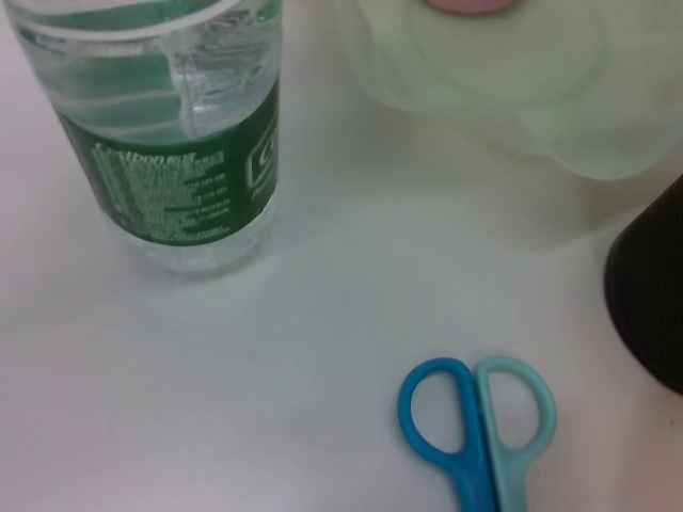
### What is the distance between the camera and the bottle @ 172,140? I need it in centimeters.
15 centimeters

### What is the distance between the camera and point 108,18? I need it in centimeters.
12 centimeters

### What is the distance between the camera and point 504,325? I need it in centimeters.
23 centimeters

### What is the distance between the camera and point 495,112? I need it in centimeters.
26 centimeters

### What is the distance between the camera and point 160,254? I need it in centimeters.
20 centimeters

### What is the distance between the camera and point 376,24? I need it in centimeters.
26 centimeters

